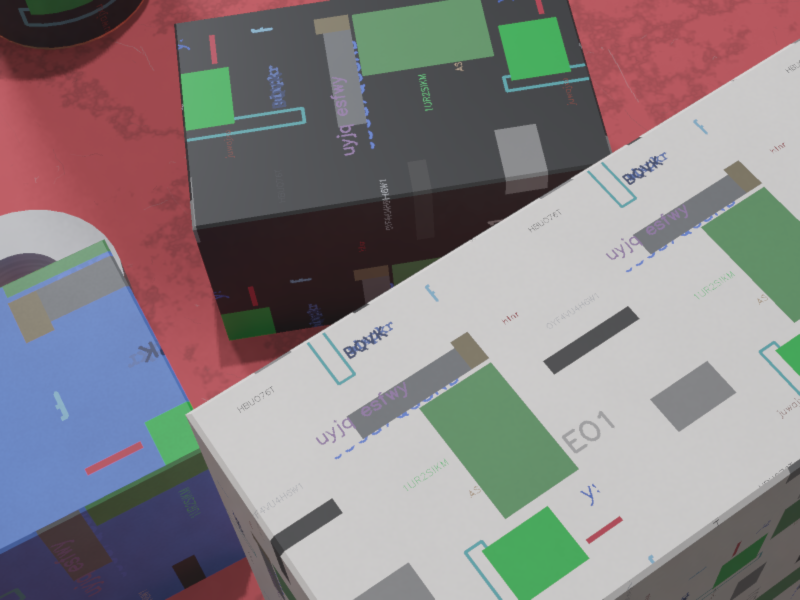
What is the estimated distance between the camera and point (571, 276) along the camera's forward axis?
0.705 feet

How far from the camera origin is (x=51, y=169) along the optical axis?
47.6cm

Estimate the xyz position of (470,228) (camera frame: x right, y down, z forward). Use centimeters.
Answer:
(2.1, -2.1, 40.3)

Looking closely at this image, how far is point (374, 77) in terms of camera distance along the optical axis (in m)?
0.406

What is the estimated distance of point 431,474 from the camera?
0.654ft

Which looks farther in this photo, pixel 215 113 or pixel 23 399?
pixel 215 113

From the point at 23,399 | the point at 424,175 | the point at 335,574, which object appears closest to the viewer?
the point at 335,574

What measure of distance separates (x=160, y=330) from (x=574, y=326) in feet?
0.831

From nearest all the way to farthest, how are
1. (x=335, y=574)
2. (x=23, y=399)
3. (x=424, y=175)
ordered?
(x=335, y=574), (x=23, y=399), (x=424, y=175)

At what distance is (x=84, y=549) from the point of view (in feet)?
1.136

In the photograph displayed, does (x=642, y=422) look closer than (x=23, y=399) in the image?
Yes

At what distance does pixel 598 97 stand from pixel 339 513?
31.0 centimetres

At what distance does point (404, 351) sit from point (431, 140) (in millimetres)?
191

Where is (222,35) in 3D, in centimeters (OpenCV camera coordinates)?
(-5.4, -8.0, 41.7)

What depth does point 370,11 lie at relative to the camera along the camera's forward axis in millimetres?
419

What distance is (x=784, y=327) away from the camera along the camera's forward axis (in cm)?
20.8

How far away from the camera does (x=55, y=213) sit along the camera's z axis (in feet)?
1.455

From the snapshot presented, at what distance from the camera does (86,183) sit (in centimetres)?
47.3

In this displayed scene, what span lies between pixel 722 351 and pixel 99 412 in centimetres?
18.5

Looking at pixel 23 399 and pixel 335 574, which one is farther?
pixel 23 399

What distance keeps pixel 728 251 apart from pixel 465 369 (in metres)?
0.046

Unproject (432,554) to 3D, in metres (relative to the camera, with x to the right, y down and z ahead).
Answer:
(0.005, 0.036, 0.193)

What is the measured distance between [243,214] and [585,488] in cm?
20.6
